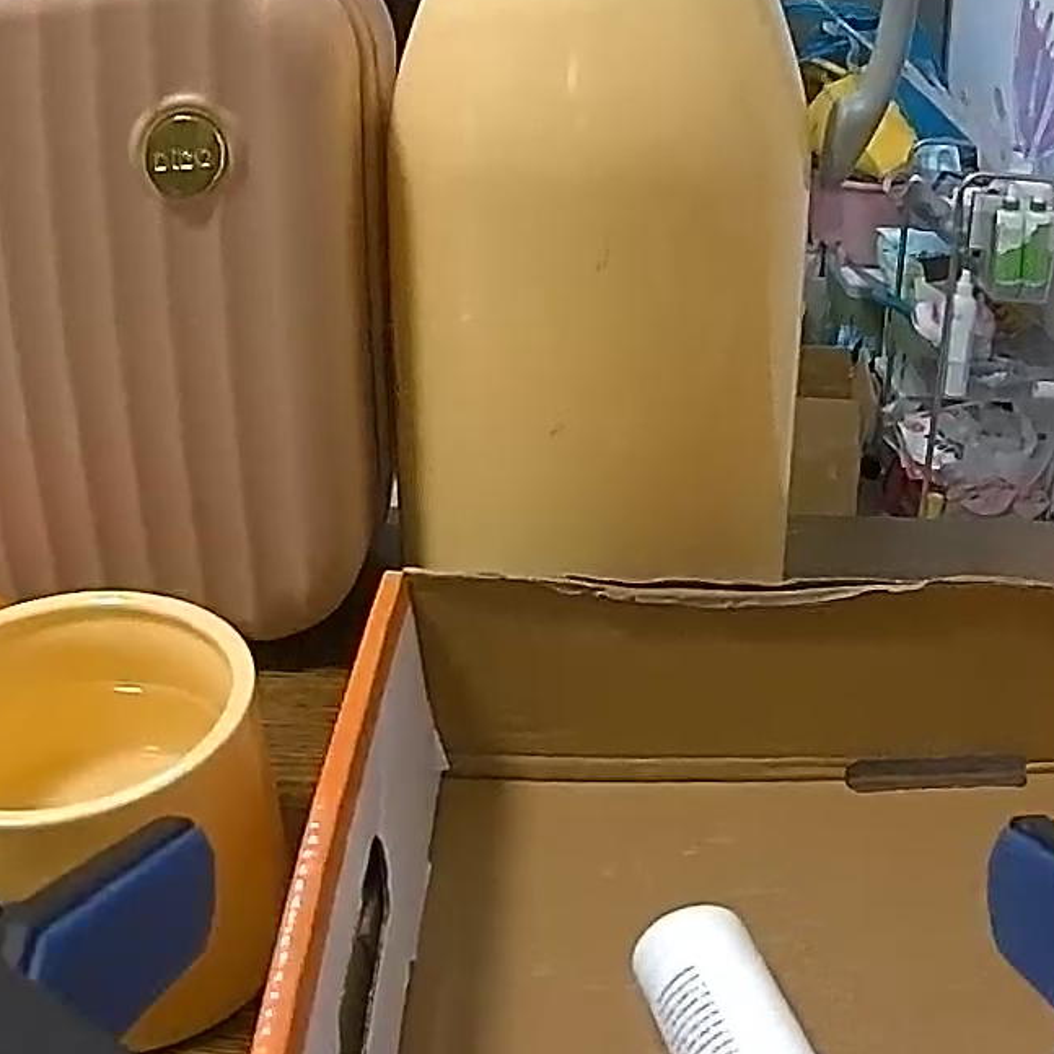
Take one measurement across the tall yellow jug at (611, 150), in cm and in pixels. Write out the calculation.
Real span ≈ 13.3 cm
Endpoints: (393, 112), (810, 185)
Span in pixels = √((810 - 393)² + (185 - 112)²) = 423 px
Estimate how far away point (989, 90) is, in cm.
237.9
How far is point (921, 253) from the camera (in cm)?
210.5
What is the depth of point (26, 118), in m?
0.316
